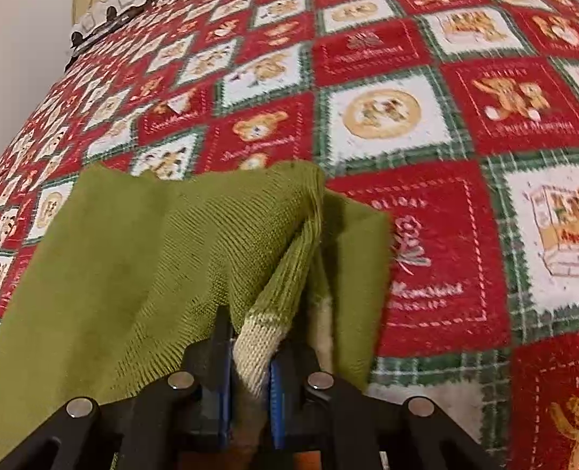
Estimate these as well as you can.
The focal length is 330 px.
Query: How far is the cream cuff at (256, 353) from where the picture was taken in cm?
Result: 8.7
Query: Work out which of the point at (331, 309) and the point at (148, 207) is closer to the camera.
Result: point at (331, 309)
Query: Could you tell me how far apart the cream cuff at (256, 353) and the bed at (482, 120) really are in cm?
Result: 16.5
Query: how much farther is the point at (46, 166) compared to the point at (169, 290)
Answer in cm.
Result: 28.1
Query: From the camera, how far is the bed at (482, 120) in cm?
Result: 15.3
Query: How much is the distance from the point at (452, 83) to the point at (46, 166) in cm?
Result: 53.0
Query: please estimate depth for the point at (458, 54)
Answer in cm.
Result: 18.6
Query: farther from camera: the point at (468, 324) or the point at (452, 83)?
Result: point at (452, 83)
